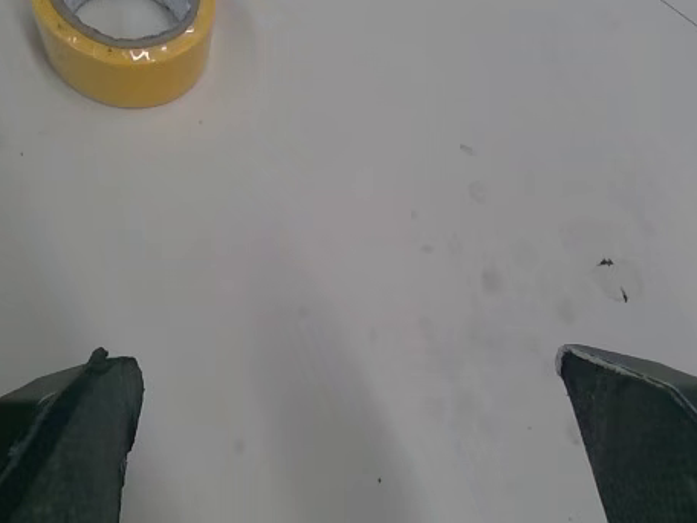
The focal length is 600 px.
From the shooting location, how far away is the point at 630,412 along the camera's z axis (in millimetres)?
80

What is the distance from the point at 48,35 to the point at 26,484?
121mm

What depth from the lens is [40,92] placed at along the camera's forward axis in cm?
15.0

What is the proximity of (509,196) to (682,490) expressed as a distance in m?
0.12

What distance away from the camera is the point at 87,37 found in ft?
0.47

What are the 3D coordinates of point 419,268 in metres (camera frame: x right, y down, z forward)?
(0.019, 0.002, 0.166)

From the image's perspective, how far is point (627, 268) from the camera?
0.19 meters

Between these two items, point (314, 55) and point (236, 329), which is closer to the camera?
point (236, 329)

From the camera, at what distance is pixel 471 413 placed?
15.5cm

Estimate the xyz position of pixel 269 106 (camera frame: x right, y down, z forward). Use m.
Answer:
(-0.022, -0.043, 0.169)

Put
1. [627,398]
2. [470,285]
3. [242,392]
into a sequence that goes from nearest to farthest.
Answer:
[627,398], [242,392], [470,285]

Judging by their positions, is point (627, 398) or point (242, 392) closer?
point (627, 398)

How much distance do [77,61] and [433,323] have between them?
0.364 feet

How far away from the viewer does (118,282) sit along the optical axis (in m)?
0.14

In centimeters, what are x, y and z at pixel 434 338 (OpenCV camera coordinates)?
(2.3, 2.1, 16.0)

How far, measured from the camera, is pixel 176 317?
13.9 centimetres

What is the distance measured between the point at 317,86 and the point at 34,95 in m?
0.07

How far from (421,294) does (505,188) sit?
4.6cm

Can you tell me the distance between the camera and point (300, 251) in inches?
6.15

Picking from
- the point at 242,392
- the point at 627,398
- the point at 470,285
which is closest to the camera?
the point at 627,398

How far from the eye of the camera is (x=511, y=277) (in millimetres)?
175

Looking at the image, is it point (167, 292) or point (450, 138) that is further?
point (450, 138)
